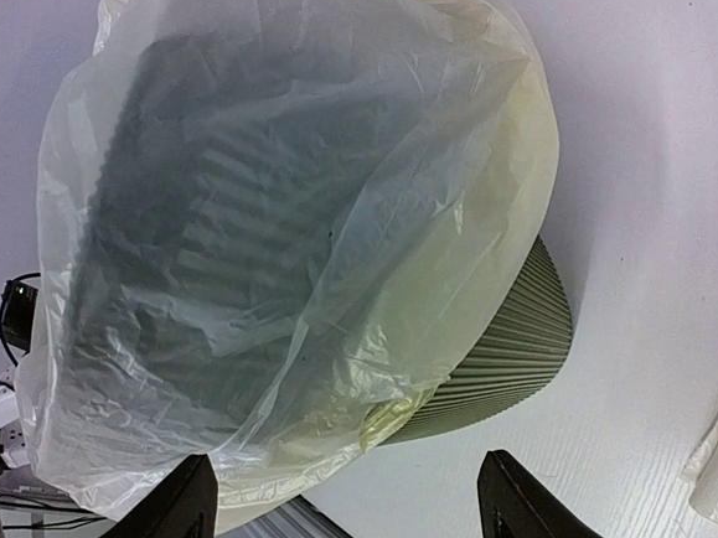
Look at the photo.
Tell me the distance between the camera and point <683, 382>. Answer: roughly 21.3 centimetres
Camera distance of point <553, 386>? Answer: roughly 28.3 centimetres
I want to know how far point <181, 112> is from point <196, 123>. Answer: roughly 0.5 centimetres
I'd like the distance from the camera to point <196, 123>. Answer: roughly 8.9 centimetres
Check the photo: how much farther is point <642, 327> than point <181, 112>? Answer: roughly 15.6 centimetres
Quick one: depth of point <304, 74>? Answer: roughly 9.8 centimetres
Point <253, 227> is less than 6 centimetres from camera, true? Answer: no
